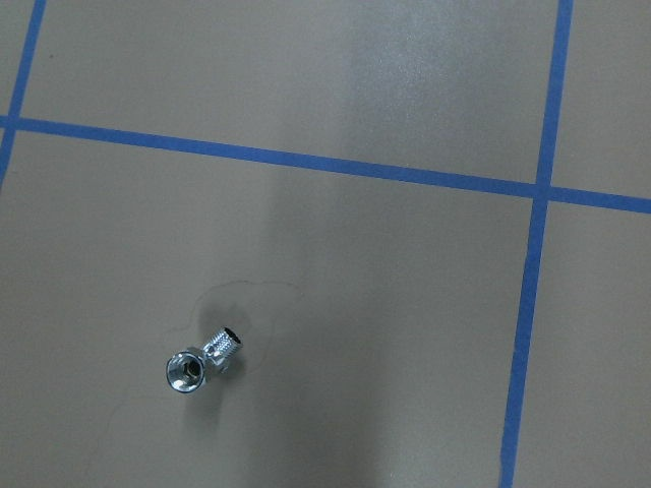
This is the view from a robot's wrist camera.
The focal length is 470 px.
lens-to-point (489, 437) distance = 31.2 cm
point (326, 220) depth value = 33.7 cm
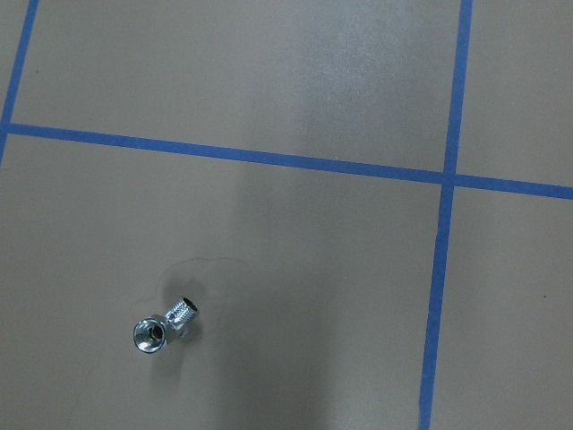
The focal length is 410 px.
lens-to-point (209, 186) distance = 35.9 cm
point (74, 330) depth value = 35.4 cm
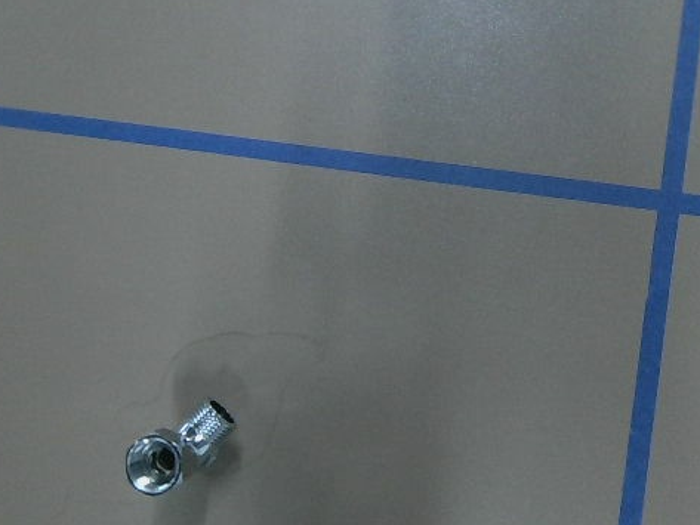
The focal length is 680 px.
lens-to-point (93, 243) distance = 35.2 cm
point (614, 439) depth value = 31.4 cm
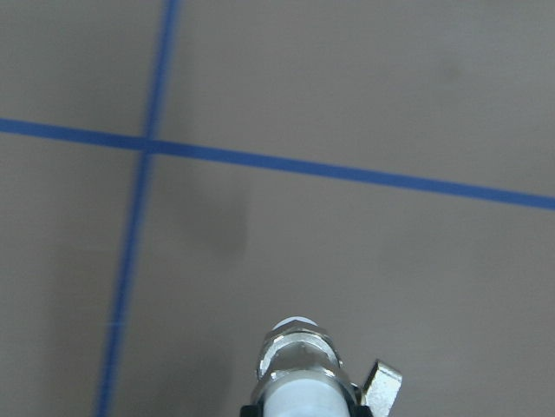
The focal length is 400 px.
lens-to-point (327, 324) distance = 31.9 cm
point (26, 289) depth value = 30.6 cm
